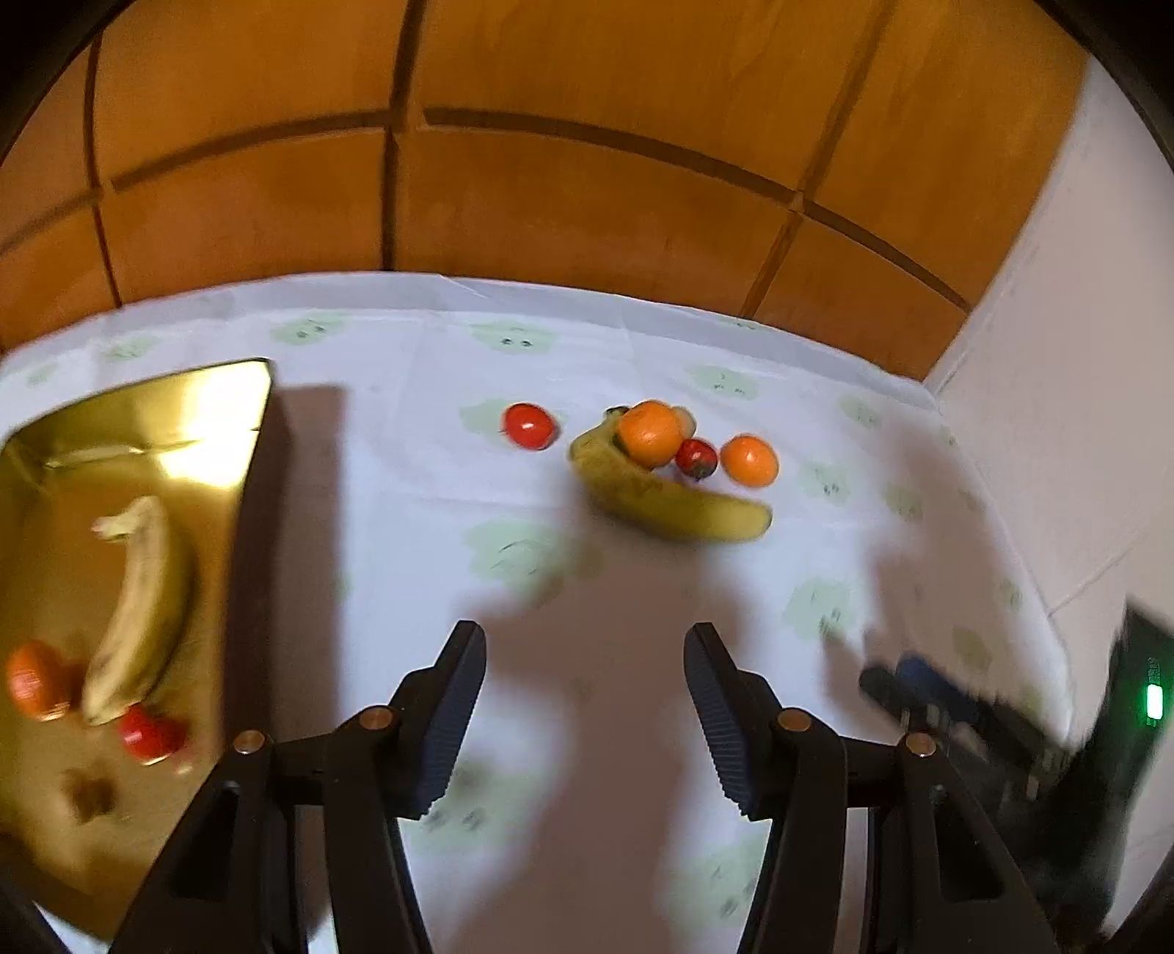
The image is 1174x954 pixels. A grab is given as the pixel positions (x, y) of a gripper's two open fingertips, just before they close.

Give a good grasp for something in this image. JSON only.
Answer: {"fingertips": [[668, 474], [721, 583]]}

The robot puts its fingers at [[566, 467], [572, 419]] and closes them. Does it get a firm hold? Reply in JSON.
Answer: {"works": false, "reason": "misses"}

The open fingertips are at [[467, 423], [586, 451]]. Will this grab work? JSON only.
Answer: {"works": false, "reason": "blocked"}

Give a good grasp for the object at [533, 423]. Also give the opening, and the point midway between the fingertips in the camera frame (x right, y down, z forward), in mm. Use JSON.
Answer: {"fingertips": [[485, 445], [564, 419]], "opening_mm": 56, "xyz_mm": [-34, -48, 266]}

